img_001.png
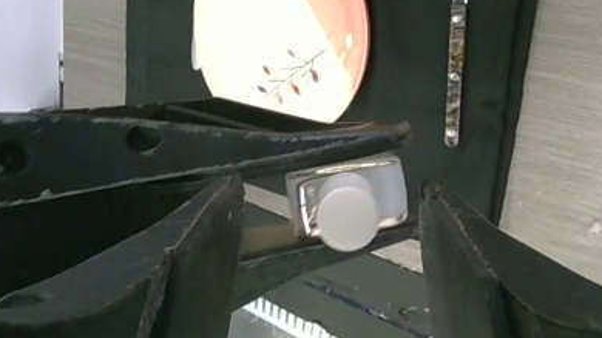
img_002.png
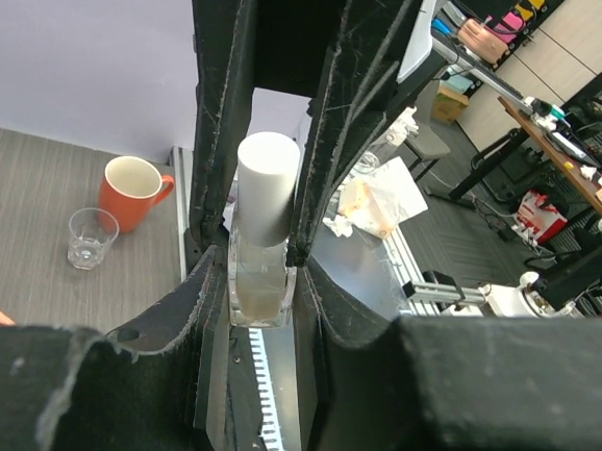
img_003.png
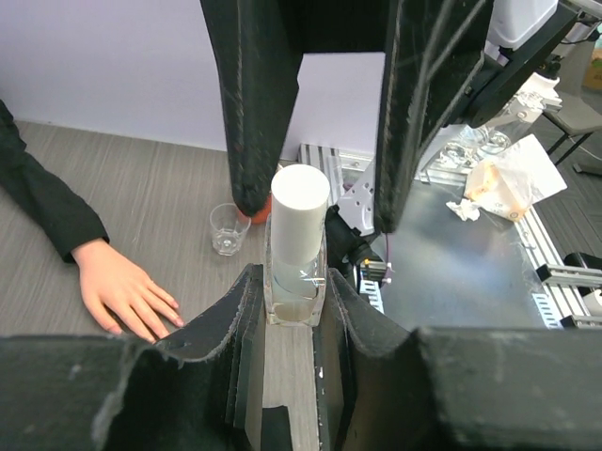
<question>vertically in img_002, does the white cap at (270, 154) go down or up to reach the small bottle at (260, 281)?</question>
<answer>down</answer>
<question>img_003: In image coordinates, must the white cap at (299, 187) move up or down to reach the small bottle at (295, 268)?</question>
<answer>down</answer>
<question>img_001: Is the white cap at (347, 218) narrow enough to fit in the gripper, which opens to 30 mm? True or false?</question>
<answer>true</answer>
